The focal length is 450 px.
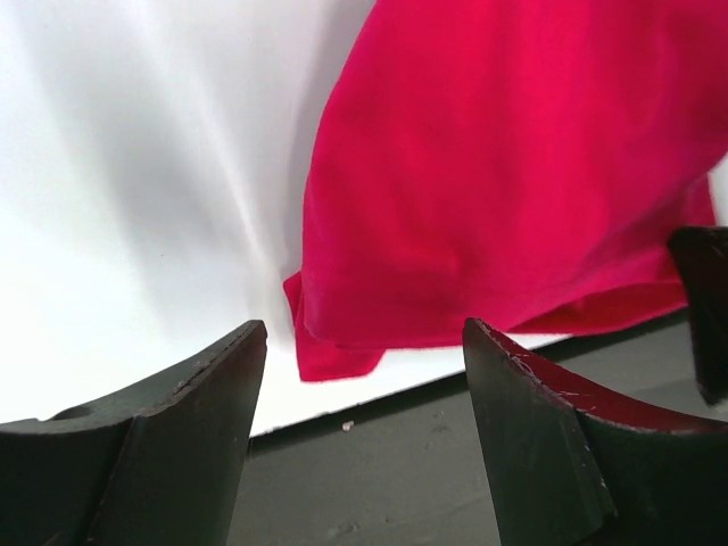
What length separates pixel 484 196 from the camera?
0.468ft

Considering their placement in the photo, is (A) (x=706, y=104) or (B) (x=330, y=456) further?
(B) (x=330, y=456)

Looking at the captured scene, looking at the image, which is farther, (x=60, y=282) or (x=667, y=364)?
(x=667, y=364)

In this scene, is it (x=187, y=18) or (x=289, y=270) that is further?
(x=289, y=270)

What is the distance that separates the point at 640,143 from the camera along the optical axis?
14.0 cm

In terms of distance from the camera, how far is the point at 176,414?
0.266ft

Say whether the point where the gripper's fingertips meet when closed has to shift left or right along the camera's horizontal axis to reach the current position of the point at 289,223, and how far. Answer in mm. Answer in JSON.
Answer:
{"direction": "left", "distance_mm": 28}

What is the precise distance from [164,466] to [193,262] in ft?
0.335

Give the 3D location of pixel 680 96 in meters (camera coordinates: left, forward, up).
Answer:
(-0.097, 0.137, 0.056)

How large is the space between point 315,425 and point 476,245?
11.2 centimetres

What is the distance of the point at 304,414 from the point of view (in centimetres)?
19.8

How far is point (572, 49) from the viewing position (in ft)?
0.436

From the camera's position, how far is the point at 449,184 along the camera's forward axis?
0.143 metres

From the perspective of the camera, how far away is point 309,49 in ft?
0.484

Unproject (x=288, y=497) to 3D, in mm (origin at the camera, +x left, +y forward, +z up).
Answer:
(38, 209, -105)

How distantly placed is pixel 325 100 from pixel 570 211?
0.296 feet

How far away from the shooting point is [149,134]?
0.149 metres

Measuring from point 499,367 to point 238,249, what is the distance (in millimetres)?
105

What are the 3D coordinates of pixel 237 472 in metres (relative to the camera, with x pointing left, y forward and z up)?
(0.035, 0.118, -0.052)

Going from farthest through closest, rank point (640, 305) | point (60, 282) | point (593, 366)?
point (593, 366)
point (640, 305)
point (60, 282)

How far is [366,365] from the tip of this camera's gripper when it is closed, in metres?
0.034

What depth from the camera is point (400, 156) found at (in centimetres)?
14.0

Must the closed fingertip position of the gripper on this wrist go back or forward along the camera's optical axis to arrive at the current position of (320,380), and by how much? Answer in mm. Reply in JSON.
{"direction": "forward", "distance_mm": 30}

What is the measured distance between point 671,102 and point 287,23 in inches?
4.90

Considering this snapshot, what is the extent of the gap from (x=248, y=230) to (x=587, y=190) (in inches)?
4.65

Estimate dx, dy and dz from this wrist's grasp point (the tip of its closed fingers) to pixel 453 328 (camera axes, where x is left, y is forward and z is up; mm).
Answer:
(-32, 9, -1)

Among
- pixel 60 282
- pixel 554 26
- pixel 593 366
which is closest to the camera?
pixel 554 26
